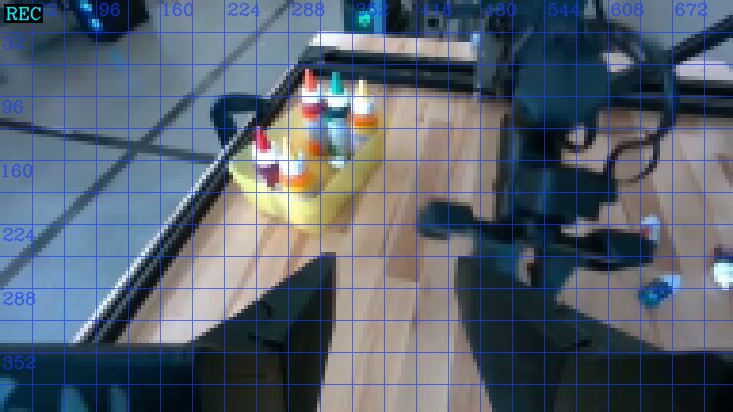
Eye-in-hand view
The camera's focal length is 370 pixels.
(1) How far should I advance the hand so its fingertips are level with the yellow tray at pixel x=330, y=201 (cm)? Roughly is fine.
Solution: About 31 cm.
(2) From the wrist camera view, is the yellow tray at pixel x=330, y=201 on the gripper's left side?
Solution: Yes.
